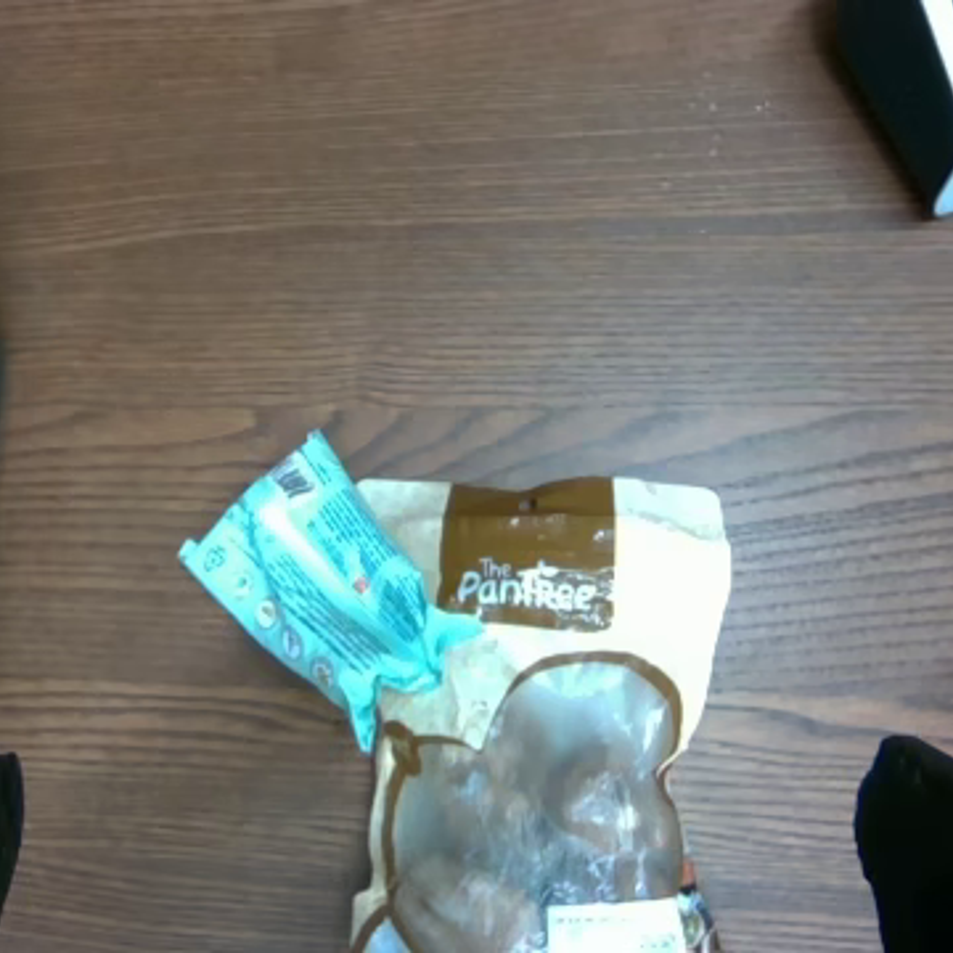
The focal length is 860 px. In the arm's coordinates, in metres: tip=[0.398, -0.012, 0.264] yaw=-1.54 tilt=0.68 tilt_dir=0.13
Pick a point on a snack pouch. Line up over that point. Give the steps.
Snack pouch: pixel (528, 832)
Where the gripper would land: (460, 702)
Offset right in the picture ~ 0.025 m
Offset up in the picture ~ -0.046 m
Picture right, in the arm's axes = (cos(yaw), sin(yaw)) = (cos(-1.54), sin(-1.54)) = (0.031, -1.000)
Picture up, in the arm's axes = (-sin(yaw), cos(yaw)) = (1.000, 0.031)
Move = offset right * picture right + offset up * picture up = 0.025 * (0.031, -1.000) + (-0.046) * (1.000, 0.031) = (-0.045, -0.026) m
New position = tip + move = (0.398, -0.012) + (-0.045, -0.026) = (0.353, -0.038) m
Length of the move = sqrt((-0.045)**2 + (-0.026)**2) = 0.052 m
Lined up already (within 0.02 m)? 0.052 >= 0.02, so no
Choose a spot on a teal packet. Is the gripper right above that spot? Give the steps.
Teal packet: pixel (297, 565)
Where the gripper would land: (460, 702)
Offset right in the picture ~ -0.063 m
Offset up in the picture ~ 0.051 m
Picture right, in the arm's axes = (cos(yaw), sin(yaw)) = (cos(-1.54), sin(-1.54)) = (0.031, -1.000)
Picture up, in the arm's axes = (-sin(yaw), cos(yaw)) = (1.000, 0.031)
Move = offset right * picture right + offset up * picture up = -0.063 * (0.031, -1.000) + 0.051 * (1.000, 0.031) = (0.049, 0.065) m
New position = tip + move = (0.398, -0.012) + (0.049, 0.065) = (0.447, 0.053) m
Length of the move = sqrt(0.049**2 + 0.065**2) = 0.081 m
Lined up (within 0.02 m)? 0.081 >= 0.02, so no
